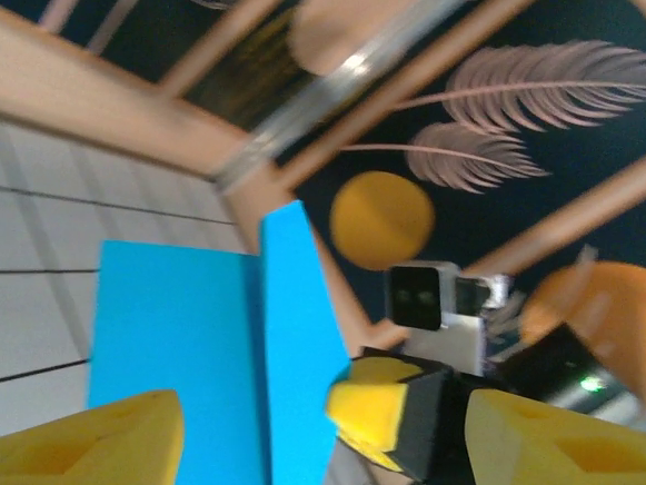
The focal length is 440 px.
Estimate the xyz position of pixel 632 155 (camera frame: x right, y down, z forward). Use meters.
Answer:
(0.457, -0.129, 0.654)

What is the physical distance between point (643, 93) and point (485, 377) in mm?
619

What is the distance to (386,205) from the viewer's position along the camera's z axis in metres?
0.794

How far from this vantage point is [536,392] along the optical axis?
0.932 feet

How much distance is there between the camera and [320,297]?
0.677 ft

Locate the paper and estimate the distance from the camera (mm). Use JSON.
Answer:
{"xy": [201, 362], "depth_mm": 193}

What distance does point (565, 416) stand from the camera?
0.077 m

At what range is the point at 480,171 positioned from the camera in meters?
0.736

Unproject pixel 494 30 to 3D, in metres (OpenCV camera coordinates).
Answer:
(0.286, -0.354, 0.741)

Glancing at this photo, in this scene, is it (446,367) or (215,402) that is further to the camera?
(446,367)

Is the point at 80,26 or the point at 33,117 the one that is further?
the point at 33,117

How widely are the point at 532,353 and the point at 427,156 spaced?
0.523 meters

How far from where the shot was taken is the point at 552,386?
0.281 metres

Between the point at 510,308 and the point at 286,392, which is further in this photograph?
the point at 510,308

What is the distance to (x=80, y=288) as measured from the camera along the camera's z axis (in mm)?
453

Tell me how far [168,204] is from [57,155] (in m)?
0.177

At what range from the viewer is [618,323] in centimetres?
64.6

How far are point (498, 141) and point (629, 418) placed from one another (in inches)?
20.95
